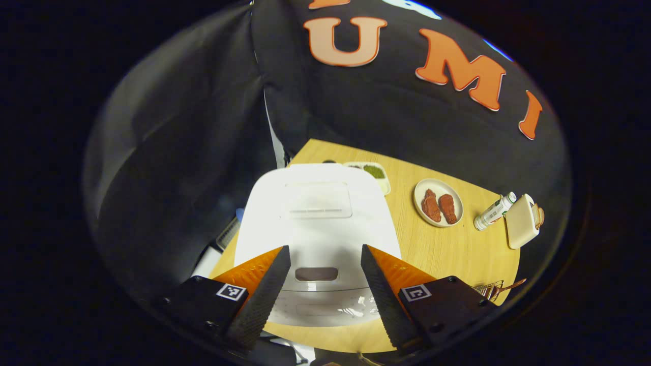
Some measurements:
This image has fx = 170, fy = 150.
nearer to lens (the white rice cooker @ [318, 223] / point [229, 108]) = white rice cooker @ [318, 223]
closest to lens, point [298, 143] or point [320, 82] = point [320, 82]
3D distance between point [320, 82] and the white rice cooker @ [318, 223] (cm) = 65.5
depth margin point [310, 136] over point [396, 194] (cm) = 37.3
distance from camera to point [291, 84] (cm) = 62.2
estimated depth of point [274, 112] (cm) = 81.3
